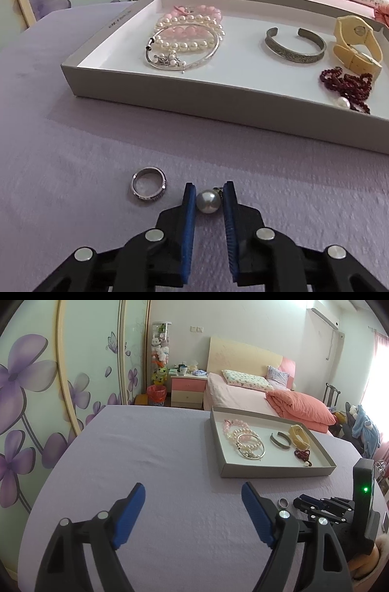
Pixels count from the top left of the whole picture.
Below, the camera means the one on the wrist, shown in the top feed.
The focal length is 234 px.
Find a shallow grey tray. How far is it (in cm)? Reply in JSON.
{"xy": [248, 109], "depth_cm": 14.5}
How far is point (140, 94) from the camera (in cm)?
16.2
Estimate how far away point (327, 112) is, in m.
0.126
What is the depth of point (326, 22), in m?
0.255
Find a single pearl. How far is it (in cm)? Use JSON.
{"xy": [208, 201], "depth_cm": 11.9}
